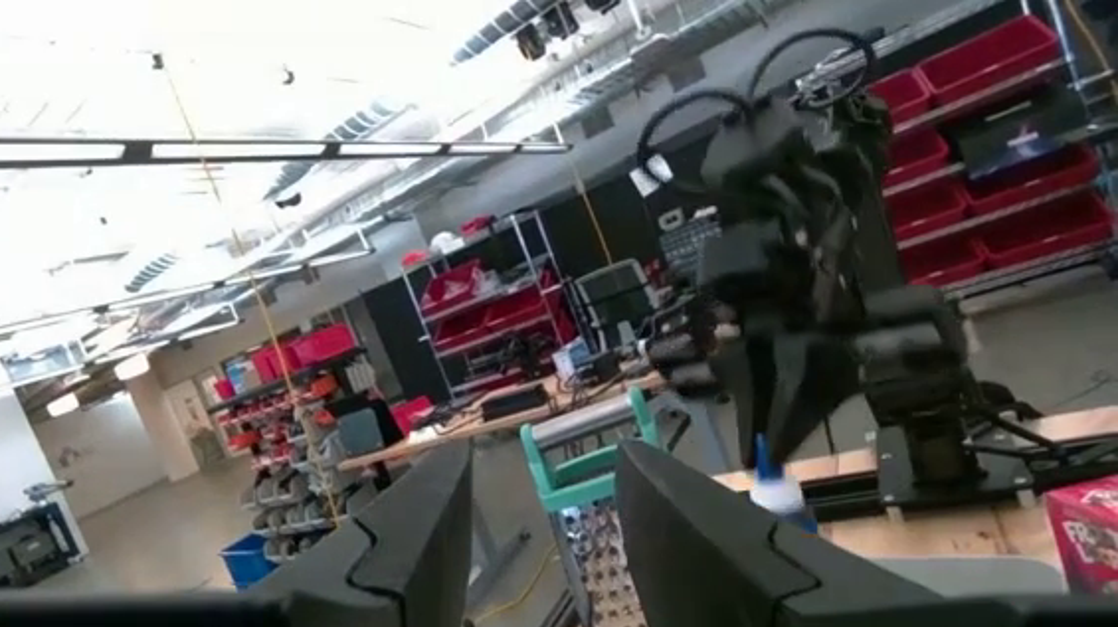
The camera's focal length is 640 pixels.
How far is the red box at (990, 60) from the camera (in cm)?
343.0
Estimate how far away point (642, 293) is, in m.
3.512
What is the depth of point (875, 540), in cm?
62.5
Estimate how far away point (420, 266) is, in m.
5.064
